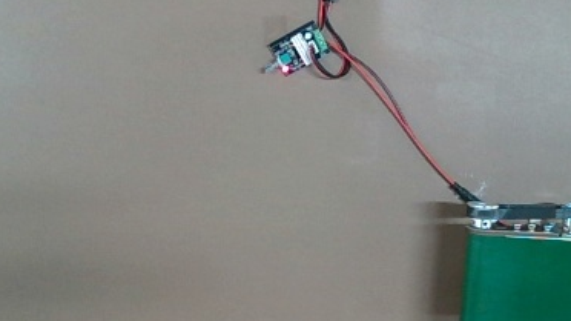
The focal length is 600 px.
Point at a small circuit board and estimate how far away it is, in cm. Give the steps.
Position in the image: (293, 51)
Edge pixels: (263, 69), (323, 35)
Span in pixels = sqrt((323 - 263)**2 + (69 - 35)**2) = 69 px
Actual span ~ 6.6 cm
Depth = focal length * actual span / span in pixels = 600 * 6.6 / 69 = 57.4 cm
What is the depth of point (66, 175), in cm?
58.6
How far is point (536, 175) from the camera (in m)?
0.601
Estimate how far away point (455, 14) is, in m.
0.580
